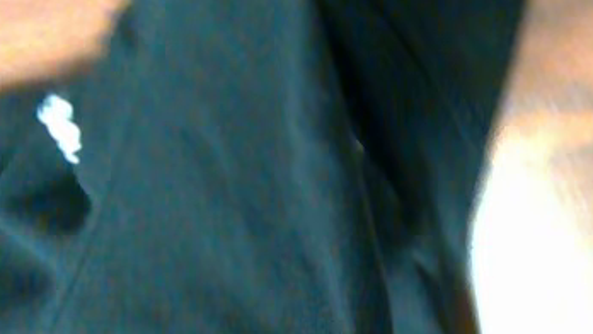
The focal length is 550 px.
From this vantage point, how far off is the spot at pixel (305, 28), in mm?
200mm
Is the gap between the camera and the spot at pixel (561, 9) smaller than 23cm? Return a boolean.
true
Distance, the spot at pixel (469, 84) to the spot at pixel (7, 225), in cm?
21cm
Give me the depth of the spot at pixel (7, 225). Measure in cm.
27cm
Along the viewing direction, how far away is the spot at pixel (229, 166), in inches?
9in
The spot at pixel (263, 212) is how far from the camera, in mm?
221mm
